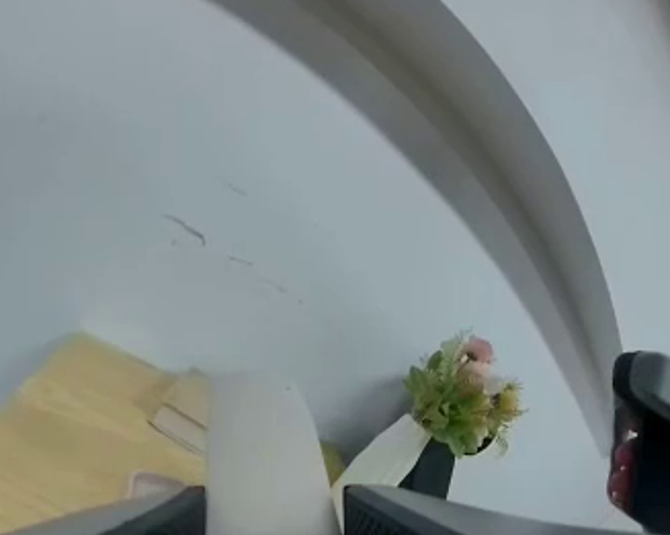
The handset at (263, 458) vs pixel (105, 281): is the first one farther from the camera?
nope

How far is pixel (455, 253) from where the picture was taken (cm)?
Approximately 71.1 cm.

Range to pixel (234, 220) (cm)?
Pixel (234, 220) sits about 51.3 cm away.

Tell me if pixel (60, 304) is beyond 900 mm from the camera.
nope

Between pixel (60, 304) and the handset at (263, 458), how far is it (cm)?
I get 53.2 cm.

